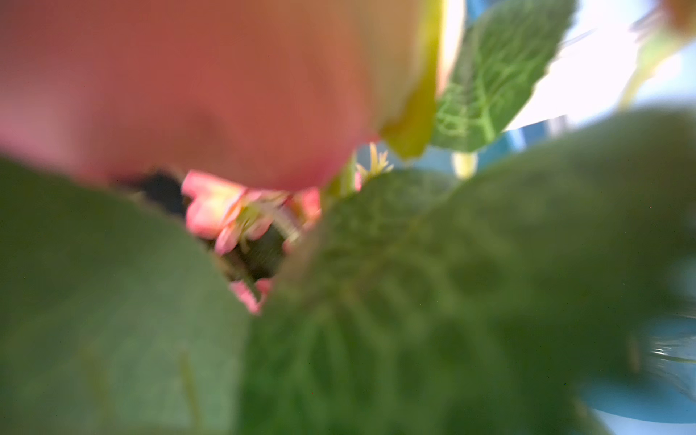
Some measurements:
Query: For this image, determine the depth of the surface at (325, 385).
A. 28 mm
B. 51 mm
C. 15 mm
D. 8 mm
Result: B.
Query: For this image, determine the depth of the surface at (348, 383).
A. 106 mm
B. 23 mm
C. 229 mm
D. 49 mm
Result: D.
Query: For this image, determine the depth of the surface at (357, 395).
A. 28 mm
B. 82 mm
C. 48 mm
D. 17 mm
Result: C.
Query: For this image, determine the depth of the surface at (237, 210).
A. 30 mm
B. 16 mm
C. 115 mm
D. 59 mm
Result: C.
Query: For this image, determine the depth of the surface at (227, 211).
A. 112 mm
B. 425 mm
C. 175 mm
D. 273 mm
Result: A.
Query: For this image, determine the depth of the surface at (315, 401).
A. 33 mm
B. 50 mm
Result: B.
